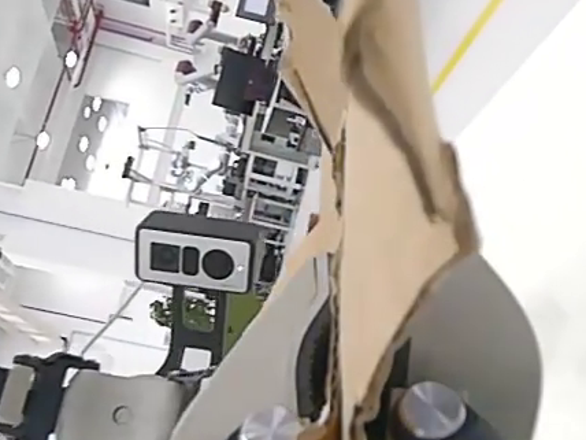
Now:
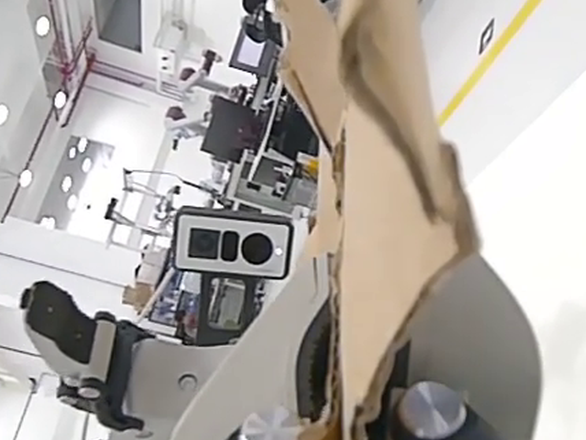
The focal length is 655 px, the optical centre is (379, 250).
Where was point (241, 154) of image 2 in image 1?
[253, 106]
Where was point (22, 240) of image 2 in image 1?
[44, 203]
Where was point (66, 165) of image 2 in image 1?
[82, 125]
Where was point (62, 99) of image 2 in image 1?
[73, 58]
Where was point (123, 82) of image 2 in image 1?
[133, 38]
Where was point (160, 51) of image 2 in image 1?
[168, 4]
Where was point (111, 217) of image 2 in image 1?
[129, 175]
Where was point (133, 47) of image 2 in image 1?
[140, 1]
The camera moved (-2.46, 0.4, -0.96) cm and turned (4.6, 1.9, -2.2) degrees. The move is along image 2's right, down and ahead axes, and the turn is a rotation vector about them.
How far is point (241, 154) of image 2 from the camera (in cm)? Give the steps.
In image 1: (253, 106)
Lens distortion: small
Corrected for the turn = (253, 106) rotated by (-4.6, -1.9, 2.2) degrees = (237, 154)
Parallax in x = 237 - 241 = -4 px, too small to triangulate
Depth by eye ~ 391.3 cm
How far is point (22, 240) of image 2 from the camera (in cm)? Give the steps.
In image 1: (44, 203)
Lens distortion: small
Corrected for the turn = (44, 203) rotated by (-4.6, -1.9, 2.2) degrees = (18, 242)
Parallax in x = 18 - 22 = -4 px, too small to triangulate
Depth by eye ~ 506.5 cm
